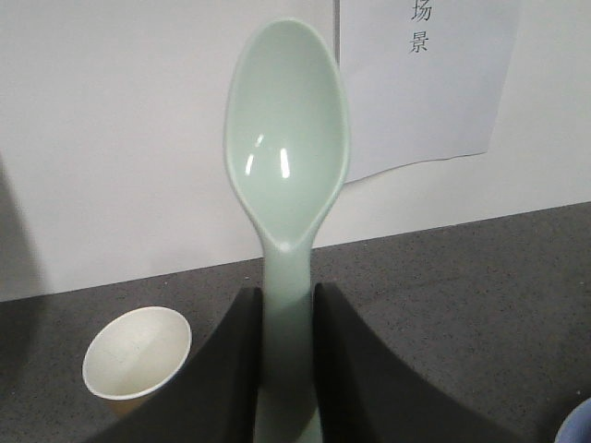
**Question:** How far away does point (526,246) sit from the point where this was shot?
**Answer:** Approximately 0.606 m.

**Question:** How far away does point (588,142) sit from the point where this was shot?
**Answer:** Approximately 0.609 m.

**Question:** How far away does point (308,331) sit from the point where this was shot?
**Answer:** Approximately 0.108 m.

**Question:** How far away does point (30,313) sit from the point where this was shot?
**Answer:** Approximately 0.615 m.

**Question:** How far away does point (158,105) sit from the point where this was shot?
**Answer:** Approximately 0.508 m.

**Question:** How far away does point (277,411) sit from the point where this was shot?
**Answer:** Approximately 0.105 m.

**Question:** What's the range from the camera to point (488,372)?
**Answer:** Point (488,372) sits about 0.464 m away.

